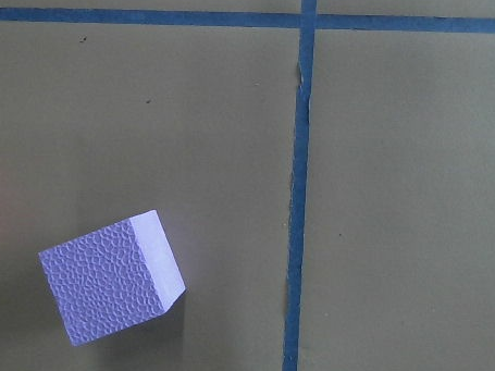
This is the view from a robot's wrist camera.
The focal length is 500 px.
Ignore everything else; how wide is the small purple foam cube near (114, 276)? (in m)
Approx. 0.080 m
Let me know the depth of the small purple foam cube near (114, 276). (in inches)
Approx. 11.9 in
